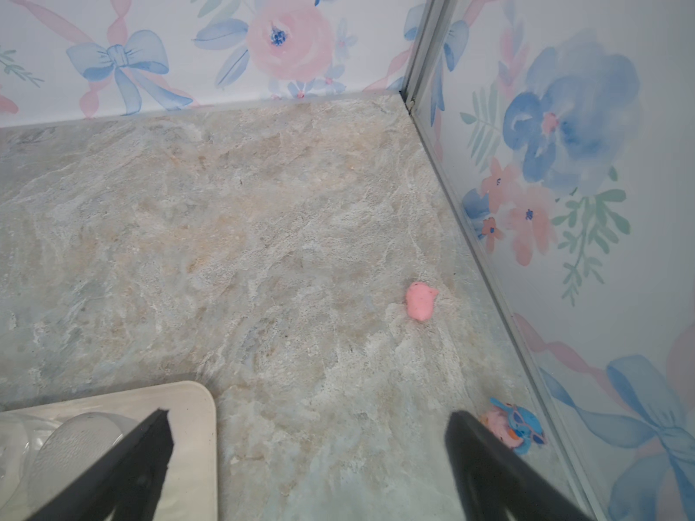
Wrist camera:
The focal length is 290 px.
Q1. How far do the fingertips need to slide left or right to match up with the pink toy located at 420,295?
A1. right 136 mm

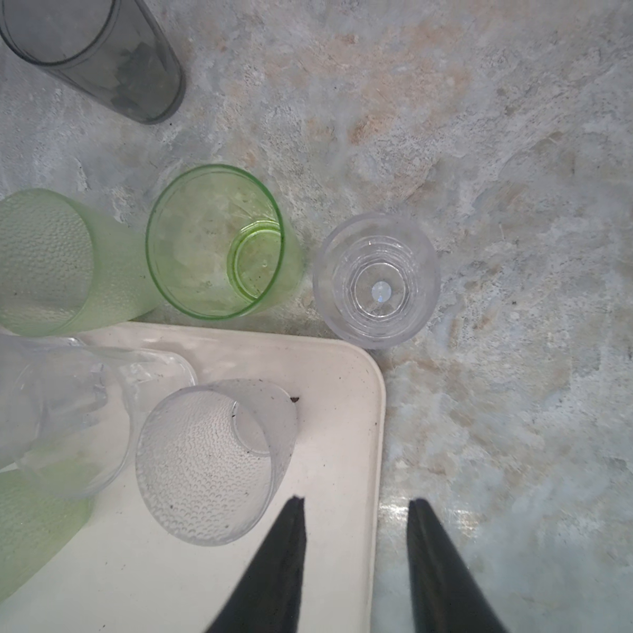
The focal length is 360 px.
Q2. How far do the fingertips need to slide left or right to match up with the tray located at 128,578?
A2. left 168 mm

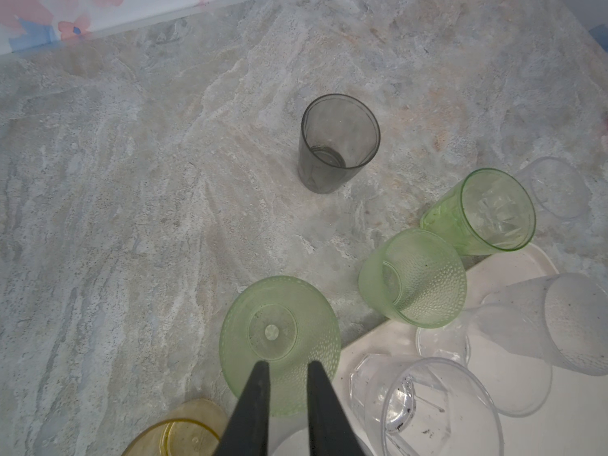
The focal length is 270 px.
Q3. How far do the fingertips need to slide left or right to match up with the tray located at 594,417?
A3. right 314 mm

